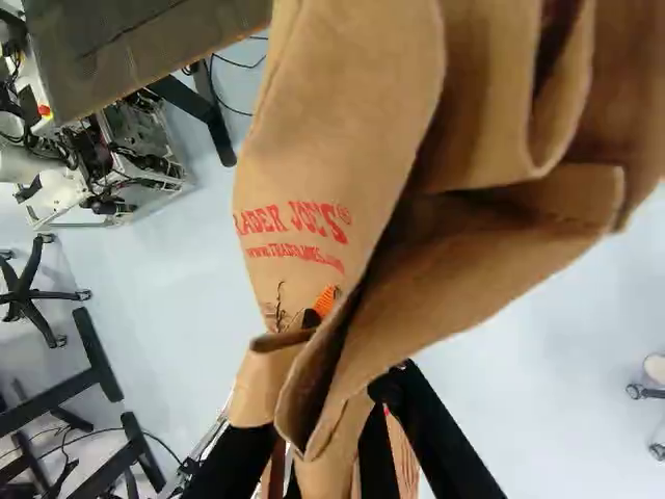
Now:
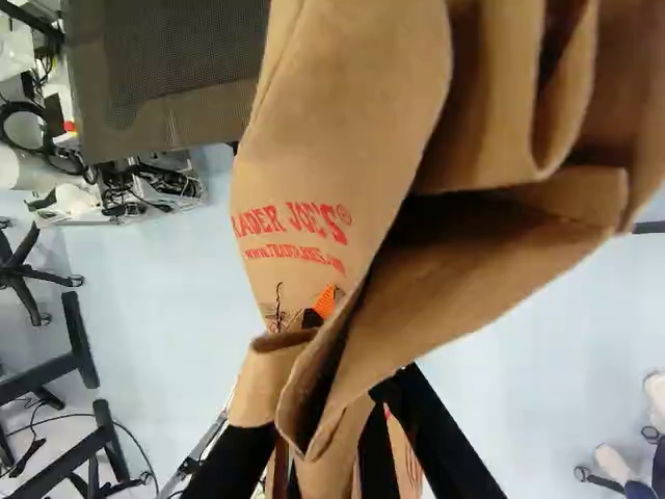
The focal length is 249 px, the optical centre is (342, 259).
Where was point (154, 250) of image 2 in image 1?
[152, 247]
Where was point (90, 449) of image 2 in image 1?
[124, 464]
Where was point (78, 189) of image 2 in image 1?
[62, 177]
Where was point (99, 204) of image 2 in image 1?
[85, 189]
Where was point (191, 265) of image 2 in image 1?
[191, 255]
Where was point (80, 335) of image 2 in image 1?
[97, 350]
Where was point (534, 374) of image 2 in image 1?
[560, 293]
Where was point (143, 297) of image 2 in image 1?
[151, 298]
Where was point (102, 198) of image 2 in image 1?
[86, 182]
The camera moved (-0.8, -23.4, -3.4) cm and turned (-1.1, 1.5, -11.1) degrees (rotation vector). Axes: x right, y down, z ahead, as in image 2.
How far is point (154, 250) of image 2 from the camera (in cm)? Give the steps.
In image 1: (152, 247)
Lens distortion: small
Corrected for the turn = (152, 247) rotated by (1.1, -1.5, 11.1) degrees = (148, 204)
Disparity in y = 204 − 250 = -46 px
Pixels from centre = 204 − 259 = -55 px
Depth = (focal length × move down − pixels from centre × move ahead) ÷ disparity = (249 × (-23.4) − (-55) × (-3.4)) ÷ (-46) = (-5826.6 − 187) ÷ (-46) = -6013.6 ÷ (-46) = 130.7 cm
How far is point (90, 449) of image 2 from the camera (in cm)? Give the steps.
In image 1: (124, 464)
Lens distortion: too large to triangulate
Depth by eye ≈ 134.6 cm
